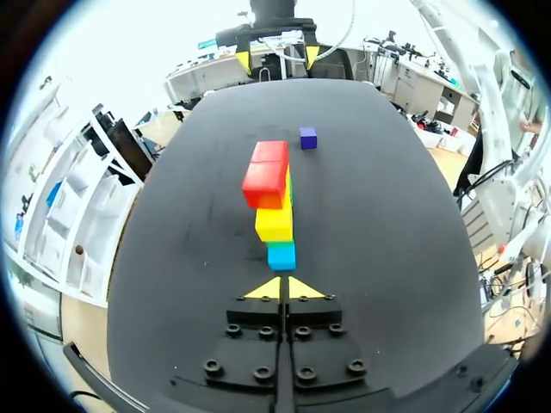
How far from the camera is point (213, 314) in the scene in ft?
0.637

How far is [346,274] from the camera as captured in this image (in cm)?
20.9

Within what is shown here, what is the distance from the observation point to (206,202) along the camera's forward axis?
28.9cm

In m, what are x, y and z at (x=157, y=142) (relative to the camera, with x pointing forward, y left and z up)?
(1.039, 0.931, 0.505)

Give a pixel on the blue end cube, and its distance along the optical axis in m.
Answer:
(281, 255), 0.198 m

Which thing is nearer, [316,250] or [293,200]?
[316,250]

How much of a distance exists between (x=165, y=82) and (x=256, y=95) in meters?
2.651

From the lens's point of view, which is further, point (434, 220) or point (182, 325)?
point (434, 220)

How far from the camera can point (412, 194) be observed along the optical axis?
0.848ft

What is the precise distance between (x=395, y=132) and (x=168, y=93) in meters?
3.088

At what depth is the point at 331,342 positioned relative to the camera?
0.180 feet

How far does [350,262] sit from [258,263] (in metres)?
0.119

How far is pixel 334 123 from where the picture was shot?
1.246ft

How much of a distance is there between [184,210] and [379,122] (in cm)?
48.4

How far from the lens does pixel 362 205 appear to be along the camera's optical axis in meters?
0.258

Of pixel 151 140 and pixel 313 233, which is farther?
pixel 151 140

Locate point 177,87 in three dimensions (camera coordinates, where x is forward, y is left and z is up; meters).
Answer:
(2.105, 1.757, 2.044)

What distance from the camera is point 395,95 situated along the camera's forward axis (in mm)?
1489
